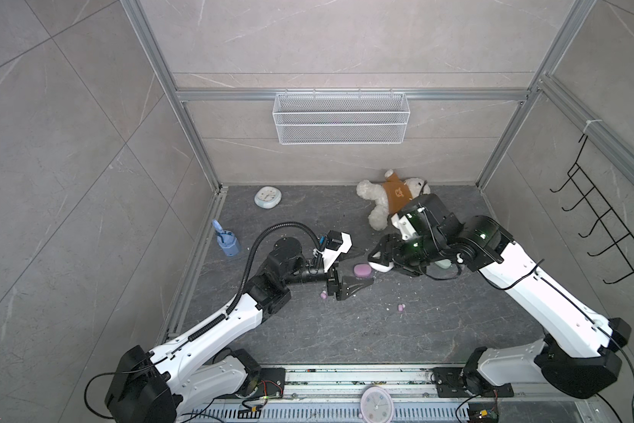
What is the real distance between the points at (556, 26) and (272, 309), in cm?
108.2
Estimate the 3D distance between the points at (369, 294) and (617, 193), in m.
0.701
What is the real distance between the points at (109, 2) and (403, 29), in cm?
76.9
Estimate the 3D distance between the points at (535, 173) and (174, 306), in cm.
131.4
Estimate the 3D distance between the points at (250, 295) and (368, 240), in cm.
58.0
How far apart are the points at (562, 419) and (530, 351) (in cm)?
39.2
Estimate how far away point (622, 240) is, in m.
0.644
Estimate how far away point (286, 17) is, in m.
0.775
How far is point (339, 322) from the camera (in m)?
0.860
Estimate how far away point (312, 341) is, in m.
0.822
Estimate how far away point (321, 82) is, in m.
0.921
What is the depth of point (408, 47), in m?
0.834
